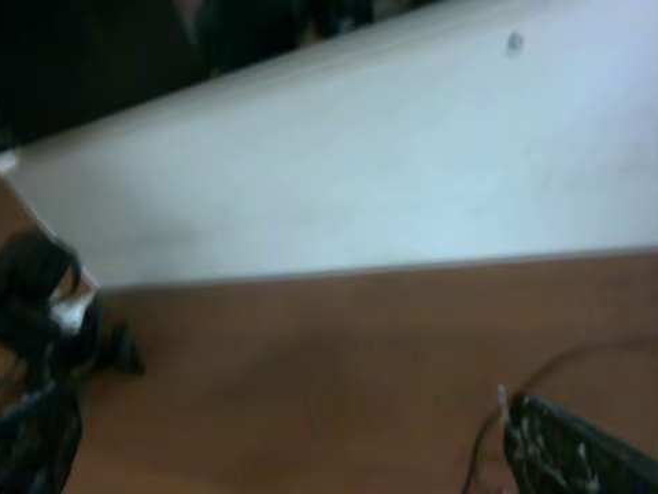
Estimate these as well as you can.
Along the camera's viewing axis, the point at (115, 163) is 850 millimeters out.
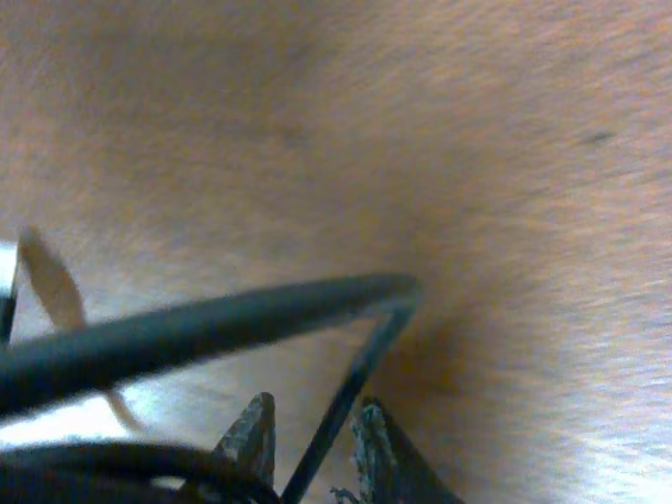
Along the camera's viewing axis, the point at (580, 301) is 92 millimeters out.
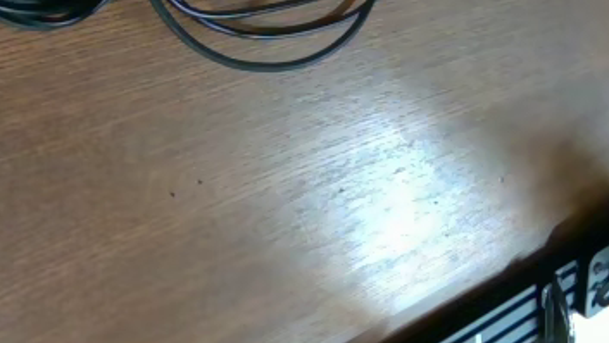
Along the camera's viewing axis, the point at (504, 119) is 363 millimeters out.
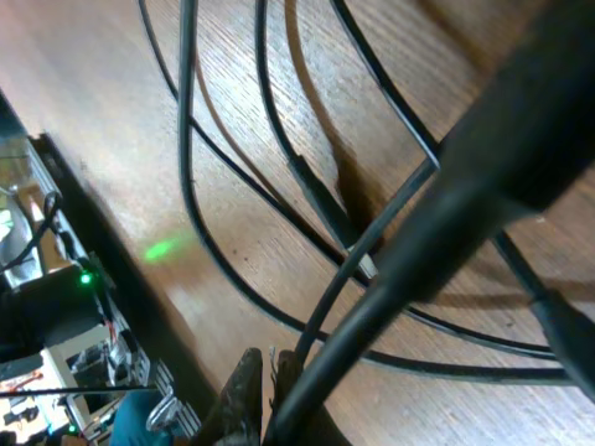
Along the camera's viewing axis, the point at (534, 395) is 122 millimeters out.
